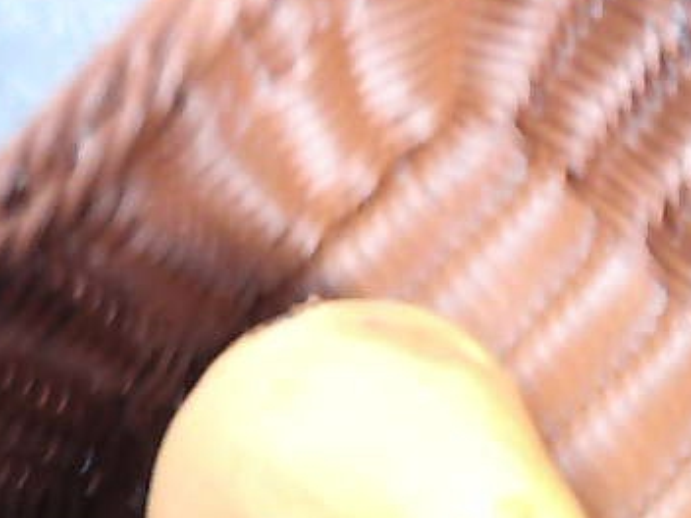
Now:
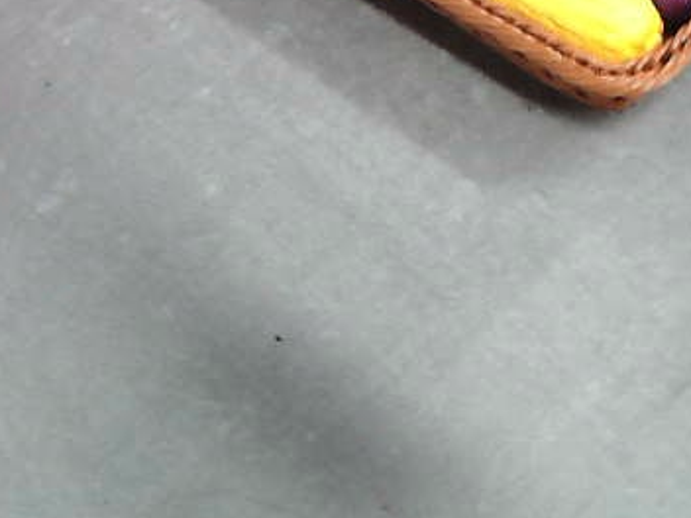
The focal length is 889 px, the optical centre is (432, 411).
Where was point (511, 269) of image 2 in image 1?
out of view
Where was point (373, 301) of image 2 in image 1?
out of view
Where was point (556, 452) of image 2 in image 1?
out of view
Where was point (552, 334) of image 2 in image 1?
out of view
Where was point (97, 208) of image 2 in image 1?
out of view
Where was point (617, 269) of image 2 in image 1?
out of view
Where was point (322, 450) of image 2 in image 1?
out of view
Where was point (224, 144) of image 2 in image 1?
out of view
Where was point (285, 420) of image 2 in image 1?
out of view
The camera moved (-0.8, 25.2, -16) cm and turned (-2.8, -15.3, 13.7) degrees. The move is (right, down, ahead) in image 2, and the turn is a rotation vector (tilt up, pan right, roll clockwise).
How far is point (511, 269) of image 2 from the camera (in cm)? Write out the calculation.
Same point in image 1: out of view, so can't triangulate
Depth by eye ≈ 45.5 cm
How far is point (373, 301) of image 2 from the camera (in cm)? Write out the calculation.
Same point in image 1: out of view, so can't triangulate
Depth by eye ≈ 45.8 cm
